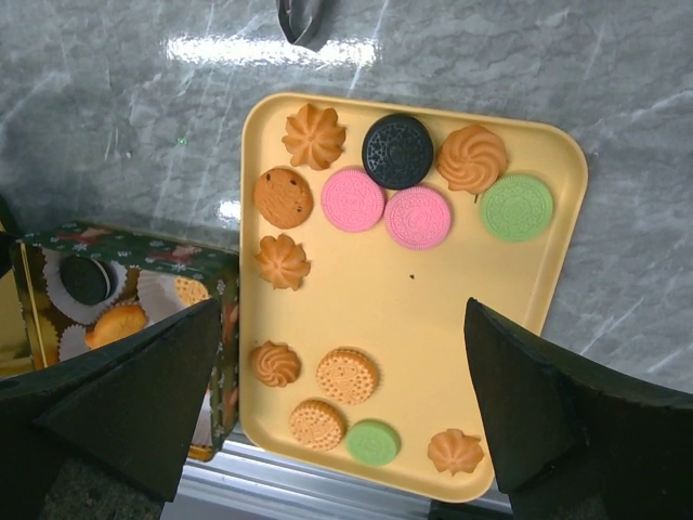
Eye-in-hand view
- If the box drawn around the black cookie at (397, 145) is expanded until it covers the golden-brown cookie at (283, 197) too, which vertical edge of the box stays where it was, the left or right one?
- Right
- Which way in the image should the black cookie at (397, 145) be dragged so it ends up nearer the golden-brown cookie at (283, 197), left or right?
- Left
